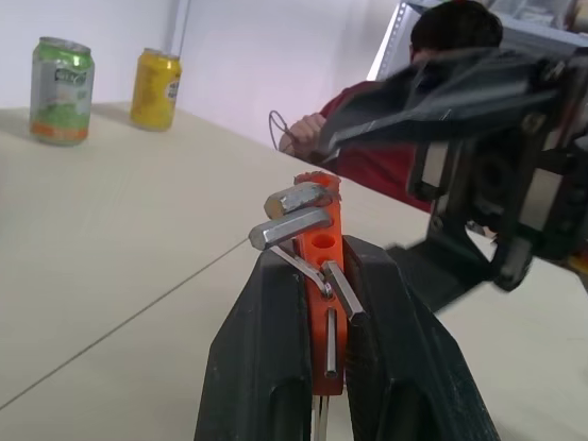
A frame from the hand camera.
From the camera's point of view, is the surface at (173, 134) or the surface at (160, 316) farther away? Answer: the surface at (173, 134)
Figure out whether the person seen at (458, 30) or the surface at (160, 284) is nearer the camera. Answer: the surface at (160, 284)
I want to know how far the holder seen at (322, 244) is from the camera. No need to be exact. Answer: 9cm
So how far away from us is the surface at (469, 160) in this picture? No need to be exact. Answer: 15cm
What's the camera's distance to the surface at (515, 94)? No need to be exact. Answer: 12cm
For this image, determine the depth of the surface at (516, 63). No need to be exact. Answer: 12cm
